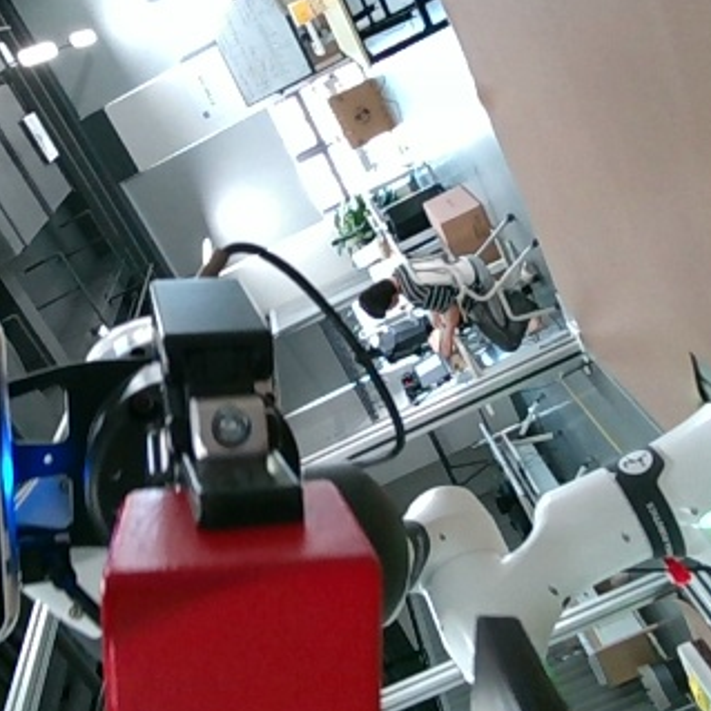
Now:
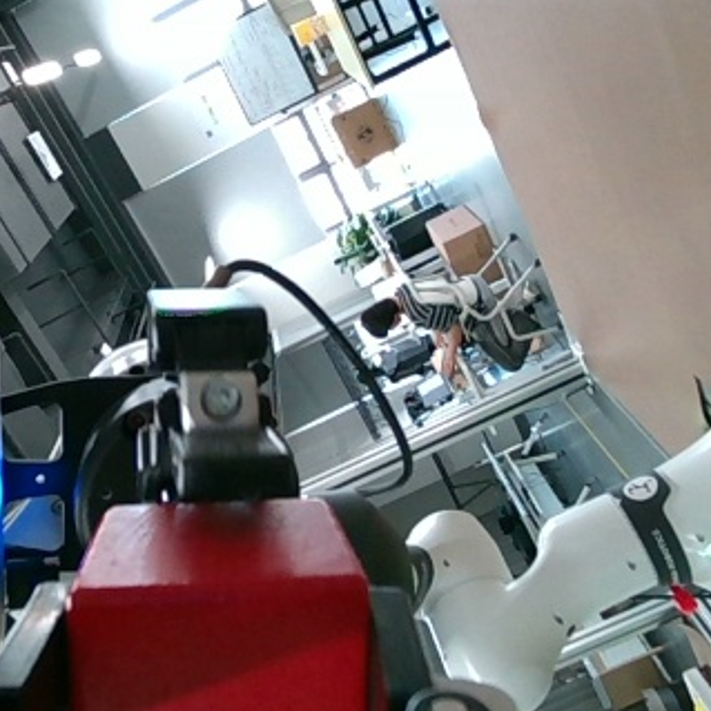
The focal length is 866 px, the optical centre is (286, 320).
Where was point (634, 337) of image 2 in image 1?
[630, 314]
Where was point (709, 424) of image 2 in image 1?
[704, 399]
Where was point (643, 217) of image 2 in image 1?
[639, 194]
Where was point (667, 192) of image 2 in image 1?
[663, 169]
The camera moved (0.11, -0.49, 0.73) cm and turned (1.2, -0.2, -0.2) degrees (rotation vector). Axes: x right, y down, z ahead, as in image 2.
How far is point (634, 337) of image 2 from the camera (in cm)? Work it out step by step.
Same point in image 1: (630, 314)
Lens distortion: small
Without the rotation = (630, 314) rotated by (-1.2, 0.2, 0.2) degrees = (634, 333)
Parallax in y = 333 - 337 = -4 px, too small to triangulate
Depth ≈ 118.8 cm
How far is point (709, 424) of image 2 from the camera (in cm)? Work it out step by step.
Same point in image 1: (704, 399)
Lens distortion: small
Without the rotation = (704, 399) rotated by (-1.2, 0.2, 0.2) degrees = (708, 419)
Parallax in y = 419 - 424 = -5 px, too small to triangulate
Depth ≈ 102.9 cm
